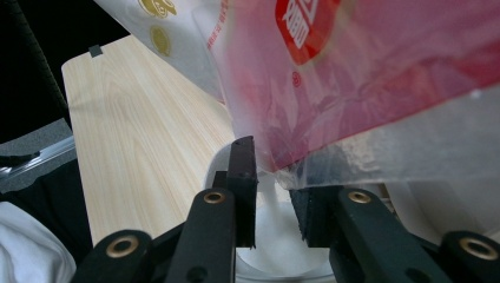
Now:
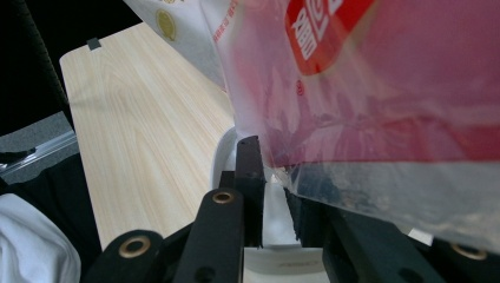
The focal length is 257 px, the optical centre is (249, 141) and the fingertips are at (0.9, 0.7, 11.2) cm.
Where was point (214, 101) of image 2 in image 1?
[212, 111]
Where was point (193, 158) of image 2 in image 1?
[191, 169]
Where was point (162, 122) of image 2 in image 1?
[160, 131]
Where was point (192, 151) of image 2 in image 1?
[190, 162]
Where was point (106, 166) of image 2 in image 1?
[103, 175]
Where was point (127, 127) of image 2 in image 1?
[126, 137]
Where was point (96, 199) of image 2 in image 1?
[92, 210]
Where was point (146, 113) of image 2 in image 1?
[145, 122]
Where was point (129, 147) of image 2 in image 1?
[126, 157]
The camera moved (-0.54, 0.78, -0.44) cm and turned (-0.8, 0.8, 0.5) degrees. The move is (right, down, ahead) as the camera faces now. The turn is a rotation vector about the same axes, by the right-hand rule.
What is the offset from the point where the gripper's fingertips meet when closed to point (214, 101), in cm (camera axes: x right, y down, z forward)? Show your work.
Same point in image 1: (212, 111)
Lens distortion: small
Without the rotation = (212, 111) rotated by (0.8, -0.8, -0.5) degrees = (208, 108)
Shift in y = 108 - 101 = 7 px, too small to triangulate
Depth by eye ≈ 32.3 cm
Right of the camera ≈ -4.5 cm
Down from the camera ≈ -4.9 cm
From the fingertips = (right, down, depth) - fingertips = (-4.5, -4.9, 32.3) - (0.9, 0.7, 11.2) = (-5.4, -5.6, 21.1) cm
Between the fingers? no
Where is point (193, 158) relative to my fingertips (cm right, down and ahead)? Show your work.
Same point in image 1: (191, 169)
Lens distortion: small
Without the rotation = (191, 169) rotated by (0.8, -0.8, -0.5) degrees = (188, 166)
Shift in y = 166 - 158 = 8 px, too small to triangulate
Depth by eye ≈ 26.8 cm
Right of the camera = (x - centre x) × depth / focal length = (193 - 249) × 26.8 / 257 = -5.8 cm
Down from the camera = (y - centre y) × depth / focal length = (158 - 141) × 26.8 / 257 = 1.8 cm
From the fingertips = (right, down, depth) - fingertips = (-5.8, 1.8, 26.8) - (0.9, 0.7, 11.2) = (-6.7, 1.1, 15.6) cm
Between the fingers? no
